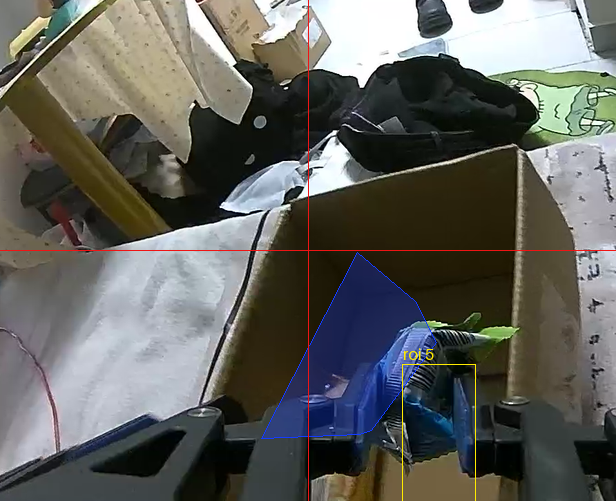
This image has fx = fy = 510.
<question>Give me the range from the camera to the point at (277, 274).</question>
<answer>11.8 in</answer>
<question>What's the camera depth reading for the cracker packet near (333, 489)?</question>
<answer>9.8 in</answer>
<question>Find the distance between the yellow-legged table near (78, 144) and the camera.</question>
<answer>33.5 in</answer>
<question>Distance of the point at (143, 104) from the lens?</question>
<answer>43.5 in</answer>
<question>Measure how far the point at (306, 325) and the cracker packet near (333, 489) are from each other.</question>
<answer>4.0 in</answer>
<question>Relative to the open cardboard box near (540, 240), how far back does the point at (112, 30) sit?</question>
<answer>30.1 in</answer>
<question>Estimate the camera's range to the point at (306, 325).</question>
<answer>12.3 in</answer>
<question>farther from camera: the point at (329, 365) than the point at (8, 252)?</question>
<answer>no</answer>
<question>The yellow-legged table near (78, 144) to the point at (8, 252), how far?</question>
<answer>10.7 in</answer>
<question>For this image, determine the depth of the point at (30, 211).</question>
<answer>54.6 in</answer>
